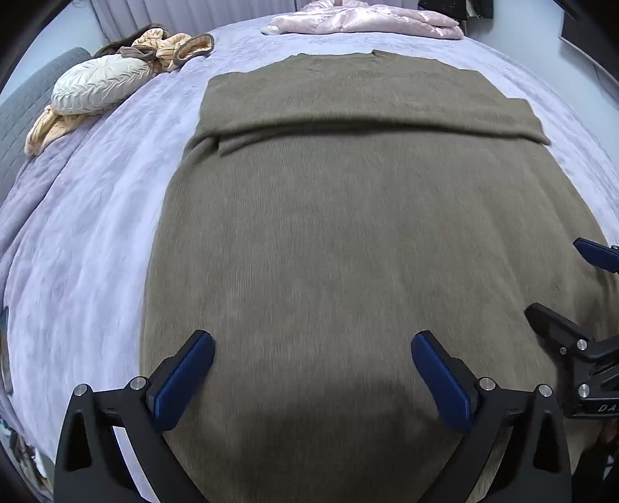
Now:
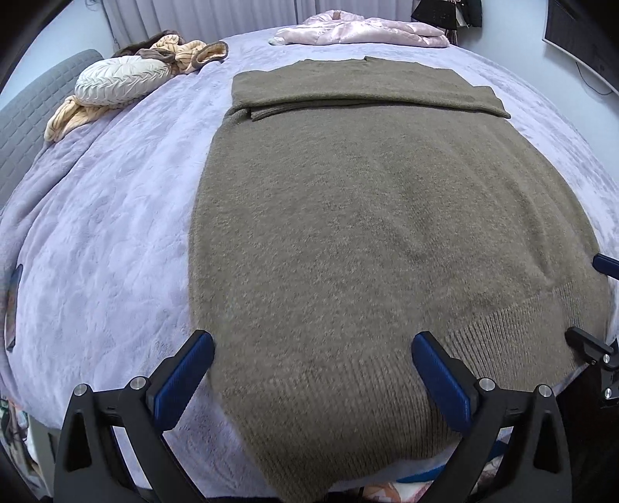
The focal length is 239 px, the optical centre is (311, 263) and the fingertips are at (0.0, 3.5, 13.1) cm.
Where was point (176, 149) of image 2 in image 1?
[127, 202]
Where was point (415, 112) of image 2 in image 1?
[447, 144]
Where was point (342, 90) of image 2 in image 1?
[346, 106]
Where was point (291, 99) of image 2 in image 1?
[272, 123]
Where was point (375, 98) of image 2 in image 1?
[392, 122]
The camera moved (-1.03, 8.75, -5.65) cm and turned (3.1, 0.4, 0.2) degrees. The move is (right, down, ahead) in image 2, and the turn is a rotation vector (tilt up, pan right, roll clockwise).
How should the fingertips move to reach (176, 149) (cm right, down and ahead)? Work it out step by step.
Match in image 1: (127, 202)
Lens distortion: too large to triangulate
Depth by eye ≈ 22.3 cm
Right of the camera ≈ -15.7 cm
Down from the camera ≈ -13.3 cm
From the fingertips = (right, down, depth) - fingertips = (-15.7, -13.3, 22.3) - (0.0, 3.5, 13.1) = (-15.7, -16.8, 9.2) cm
Between the fingers? no
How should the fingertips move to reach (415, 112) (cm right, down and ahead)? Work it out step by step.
Match in image 1: (447, 144)
Lens distortion: too large to triangulate
Depth by eye ≈ 22.0 cm
Right of the camera ≈ 12.3 cm
Down from the camera ≈ -17.8 cm
From the fingertips = (right, down, depth) - fingertips = (12.3, -17.8, 22.0) - (0.0, 3.5, 13.1) = (12.3, -21.3, 8.9) cm
Between the fingers? no
